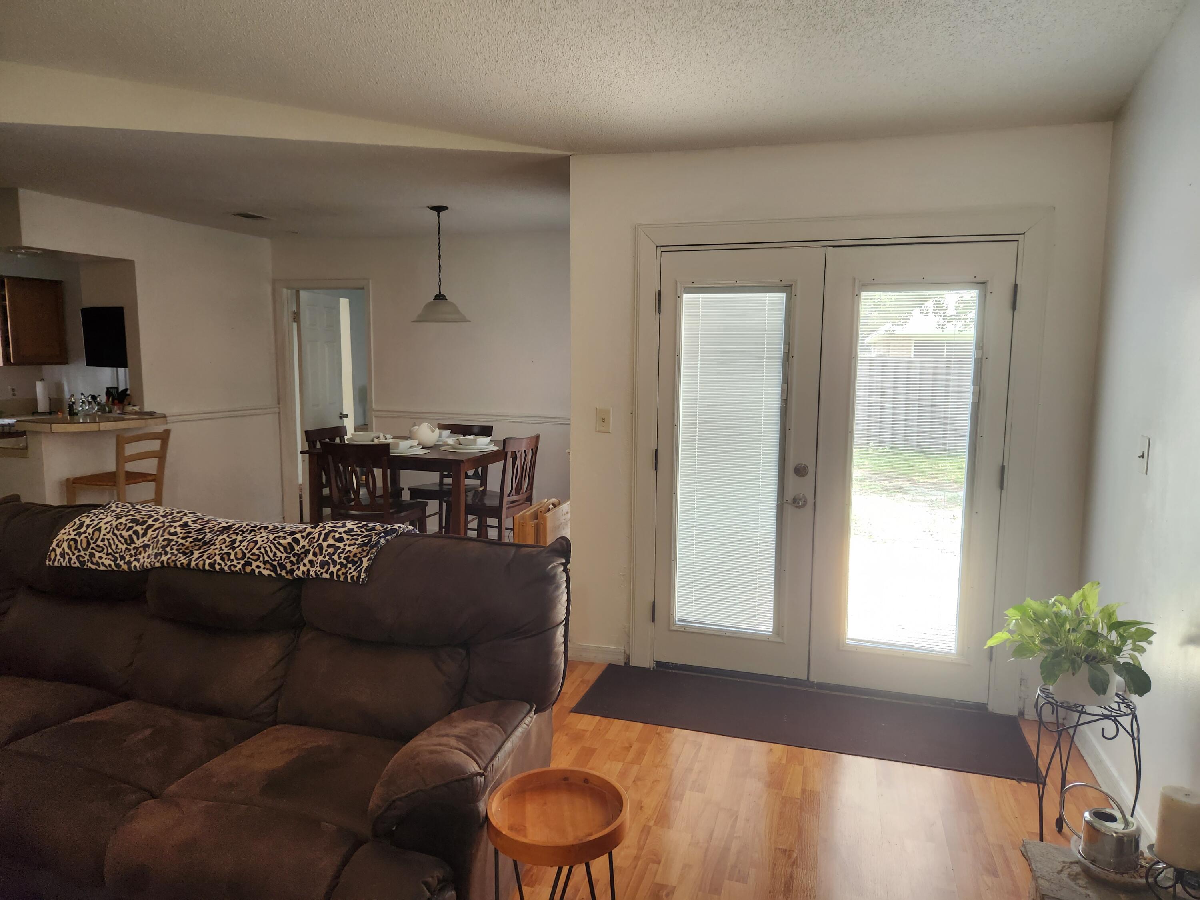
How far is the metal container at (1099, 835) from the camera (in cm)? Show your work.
Endpoints: (1080, 782), (1125, 873)
Physical size ≈ 24.8 cm
Size in pixels = √((1125 − 1080)² + (873 − 782)²) = 102 px
Focal length ≈ 800 px
Distance = focal length × physical size ÷ size in pixels = 800 × 24.8 ÷ 102 = 194.5 cm
